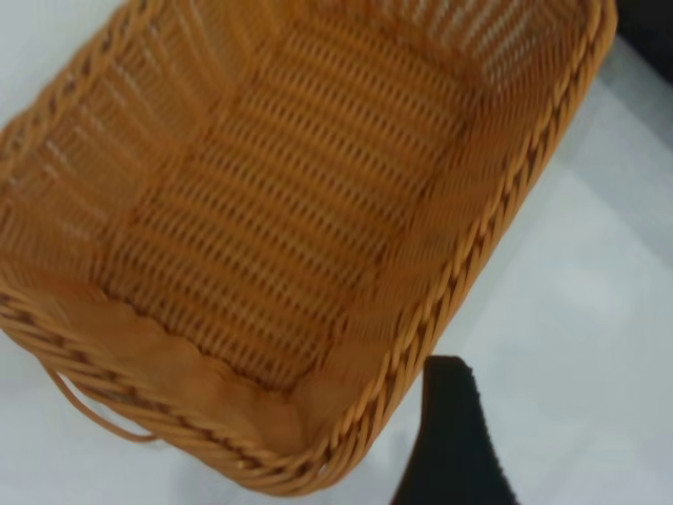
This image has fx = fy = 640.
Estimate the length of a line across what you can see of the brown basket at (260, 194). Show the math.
Physical span ~ 24.5 cm
Edge pixels: (87, 44), (473, 280)
Span in pixels = sqrt((473 - 87)**2 + (280 - 44)**2) = 452 px
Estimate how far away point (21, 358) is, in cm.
37.5
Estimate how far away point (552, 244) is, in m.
0.426
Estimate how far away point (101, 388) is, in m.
0.279
